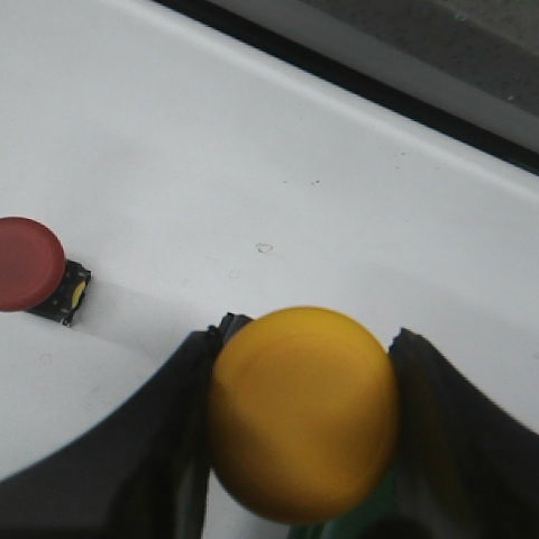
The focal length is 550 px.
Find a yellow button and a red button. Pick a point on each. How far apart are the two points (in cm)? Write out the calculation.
Yellow button: at (302, 413), depth ≈ 10.3 cm
Red button: at (15, 267), depth ≈ 21.8 cm
Offset across the image ≈ 11.5 cm
Depth offset = 21.8 - 10.3 = 11.5 cm
Total distance = √(offset across the image² + depth offset²) = √(11.5² + 11.5²) = 16.3 cm
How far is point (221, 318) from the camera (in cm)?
30.5
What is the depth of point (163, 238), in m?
0.31
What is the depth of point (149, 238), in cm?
30.6
